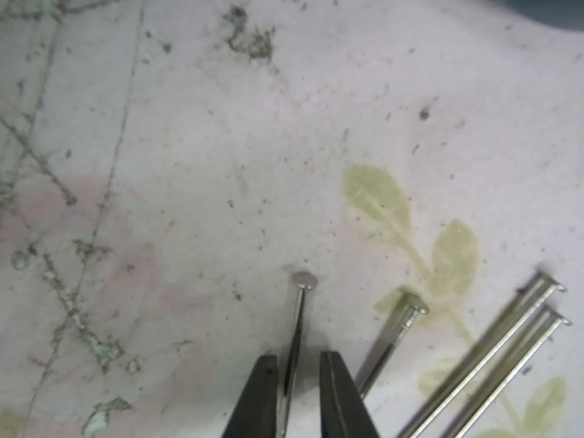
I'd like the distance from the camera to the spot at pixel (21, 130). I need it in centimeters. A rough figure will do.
8
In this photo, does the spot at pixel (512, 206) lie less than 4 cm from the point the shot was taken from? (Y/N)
N
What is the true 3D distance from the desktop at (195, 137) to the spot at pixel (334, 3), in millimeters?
45
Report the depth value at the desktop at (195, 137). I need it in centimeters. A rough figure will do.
8
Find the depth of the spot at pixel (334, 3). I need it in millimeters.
71
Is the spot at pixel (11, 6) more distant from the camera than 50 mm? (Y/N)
Y
